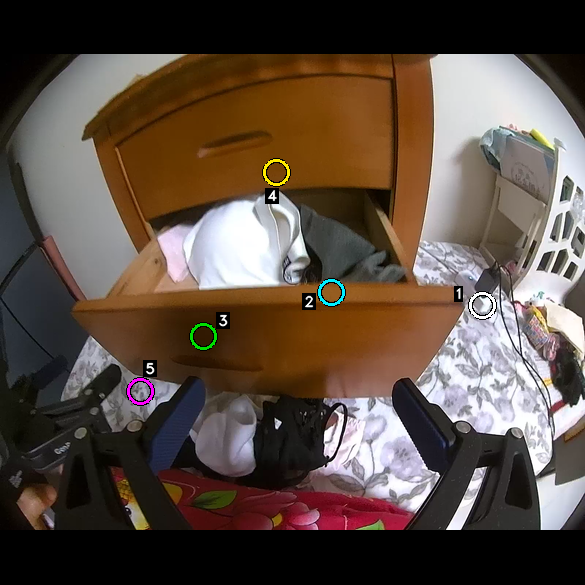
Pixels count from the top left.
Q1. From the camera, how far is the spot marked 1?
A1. 15.7 inches.

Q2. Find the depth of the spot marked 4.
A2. 9.3 inches.

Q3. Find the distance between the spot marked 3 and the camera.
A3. 6.3 inches.

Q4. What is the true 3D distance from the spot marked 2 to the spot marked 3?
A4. 4.0 inches.

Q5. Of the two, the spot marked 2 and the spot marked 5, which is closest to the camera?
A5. The spot marked 2.

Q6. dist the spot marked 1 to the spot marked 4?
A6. 20.4 inches.

